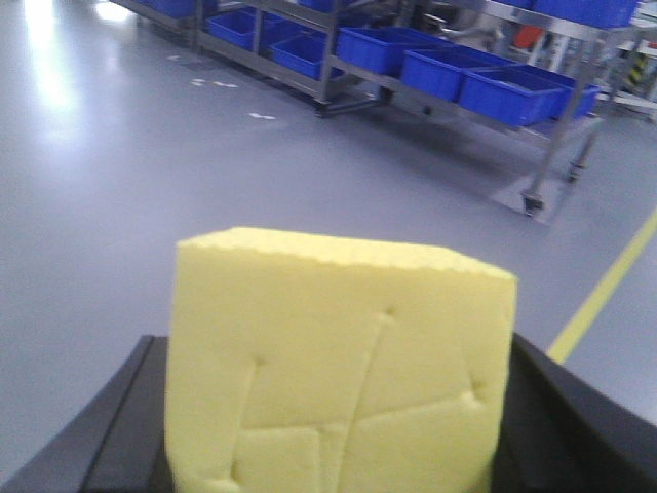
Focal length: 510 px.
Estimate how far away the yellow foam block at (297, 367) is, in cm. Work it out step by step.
True size ≈ 5.8 cm
Opposite edges: (168, 356), (507, 385)
Size in the image = √((507 − 168)² + (385 − 356)²) = 340 px
Distance from the camera = focal length × true size / size in the image = 510 × 5.8 / 340 = 8.7 cm
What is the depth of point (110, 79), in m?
3.090
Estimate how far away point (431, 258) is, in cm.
8.9
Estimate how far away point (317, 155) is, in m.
2.625
